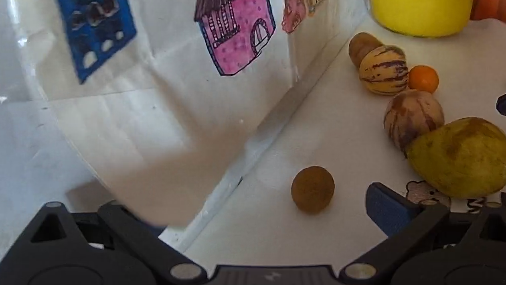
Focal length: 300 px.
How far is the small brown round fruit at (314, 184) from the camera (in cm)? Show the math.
Actual span: about 3.0 cm
Opposite edges: (305, 212), (320, 166)
Apparent span = sqrt((320 - 305)^2 + (212 - 166)^2) = 48 px
Distance = focal length * actual span / apparent span = 300 * 3.0 / 48 = 18.8 cm
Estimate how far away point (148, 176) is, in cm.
12.3
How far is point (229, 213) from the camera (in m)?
0.184
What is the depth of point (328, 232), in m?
0.164
